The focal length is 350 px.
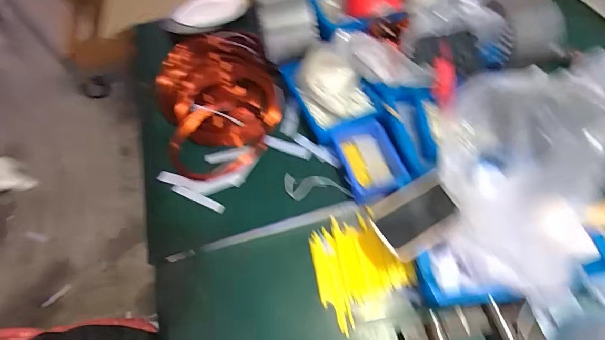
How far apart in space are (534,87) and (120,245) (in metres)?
1.545

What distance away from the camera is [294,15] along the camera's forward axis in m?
0.778

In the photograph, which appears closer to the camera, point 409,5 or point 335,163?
point 335,163

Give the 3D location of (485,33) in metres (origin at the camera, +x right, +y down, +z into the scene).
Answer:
(0.378, -0.281, 0.723)

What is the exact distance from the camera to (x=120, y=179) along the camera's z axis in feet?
5.469

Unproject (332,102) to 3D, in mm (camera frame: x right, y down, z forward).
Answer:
(63, -141, 732)

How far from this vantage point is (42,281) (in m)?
1.490

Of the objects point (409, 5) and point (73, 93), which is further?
point (73, 93)

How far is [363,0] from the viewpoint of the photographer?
0.843 m

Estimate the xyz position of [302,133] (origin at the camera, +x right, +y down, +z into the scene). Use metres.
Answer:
(-0.001, -0.079, 0.768)

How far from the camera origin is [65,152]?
1843 millimetres

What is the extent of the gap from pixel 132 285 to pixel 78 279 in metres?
0.247

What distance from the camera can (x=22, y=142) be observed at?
1.882m

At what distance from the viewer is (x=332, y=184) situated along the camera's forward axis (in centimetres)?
67.8

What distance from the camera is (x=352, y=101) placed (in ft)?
2.400

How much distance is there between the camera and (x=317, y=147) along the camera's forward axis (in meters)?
0.737

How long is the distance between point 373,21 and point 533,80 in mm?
442

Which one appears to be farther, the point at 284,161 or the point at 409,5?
the point at 409,5

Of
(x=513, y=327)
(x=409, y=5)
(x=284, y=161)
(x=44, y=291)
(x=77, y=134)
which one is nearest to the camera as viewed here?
(x=513, y=327)

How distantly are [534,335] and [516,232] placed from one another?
0.678ft

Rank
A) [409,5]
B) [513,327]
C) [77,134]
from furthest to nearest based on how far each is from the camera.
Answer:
[77,134]
[409,5]
[513,327]

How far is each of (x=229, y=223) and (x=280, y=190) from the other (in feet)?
0.374

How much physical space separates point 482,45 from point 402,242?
481 mm
